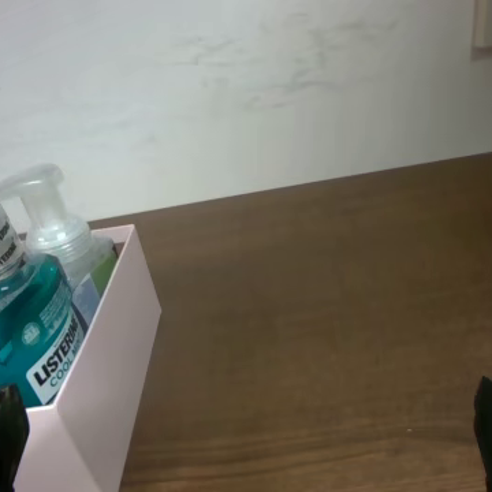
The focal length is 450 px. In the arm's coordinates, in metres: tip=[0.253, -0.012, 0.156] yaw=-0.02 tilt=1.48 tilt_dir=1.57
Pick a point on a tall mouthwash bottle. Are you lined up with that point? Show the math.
Tall mouthwash bottle: pixel (18, 330)
Going straight down, the gripper lands: below the image
Gap right in the image ≈ -0.121 m
Gap up in the image ≈ 0.105 m
Image right, in the arm's axes = (cos(yaw), sin(yaw)) = (cos(-0.02), sin(-0.02)) = (1.000, -0.020)
Image up, in the arm's axes = (-sin(yaw), cos(yaw)) = (0.020, 1.000)
Move = gap right * image right + gap up * image up = -0.121 * (1.000, -0.020) + 0.105 * (0.020, 1.000) = (-0.119, 0.107) m
Goal = tip + move = (0.253, -0.012) + (-0.119, 0.107) = (0.134, 0.095) m
Length of the move = sqrt((-0.119)^2 + 0.107^2) = 0.160 m
Lined up (within 0.02 m)? 0.160 >= 0.02, so no
